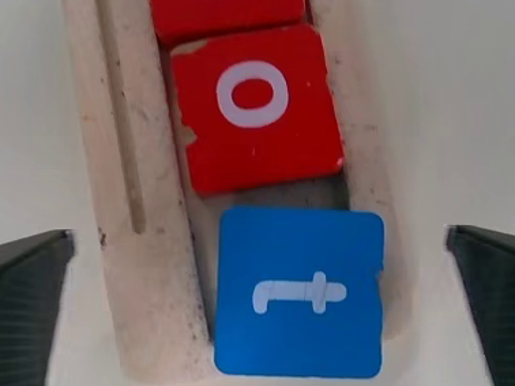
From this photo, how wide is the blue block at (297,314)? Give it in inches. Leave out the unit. 1.2
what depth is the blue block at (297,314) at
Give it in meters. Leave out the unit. 0.097
